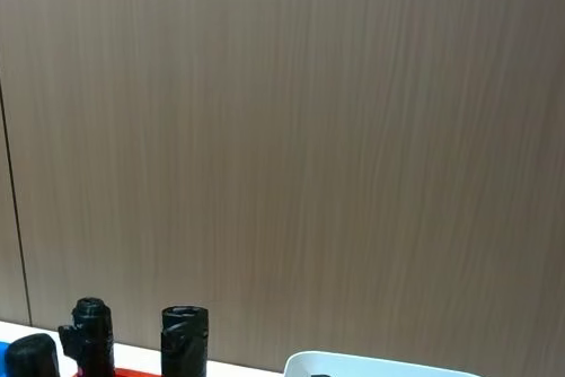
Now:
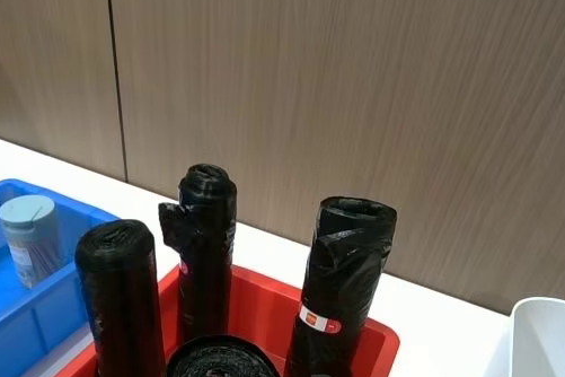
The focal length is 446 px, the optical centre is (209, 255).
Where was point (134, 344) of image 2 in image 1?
out of view
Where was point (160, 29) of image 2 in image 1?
[54, 211]
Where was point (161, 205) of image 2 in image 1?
[60, 328]
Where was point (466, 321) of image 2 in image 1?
out of view
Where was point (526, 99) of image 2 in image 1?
[287, 238]
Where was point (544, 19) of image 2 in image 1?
[281, 196]
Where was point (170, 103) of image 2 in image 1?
[65, 261]
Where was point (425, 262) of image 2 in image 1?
[263, 352]
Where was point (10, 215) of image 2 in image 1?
out of view
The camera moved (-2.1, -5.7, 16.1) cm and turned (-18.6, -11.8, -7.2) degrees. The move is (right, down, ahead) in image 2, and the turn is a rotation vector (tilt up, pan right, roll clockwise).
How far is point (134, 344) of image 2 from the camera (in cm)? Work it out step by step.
Same point in image 1: out of view, so can't triangulate
Depth by eye ≈ 25.1 cm
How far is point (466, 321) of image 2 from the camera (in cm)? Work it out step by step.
Same point in image 1: out of view, so can't triangulate
Depth by eye ≈ 42.5 cm
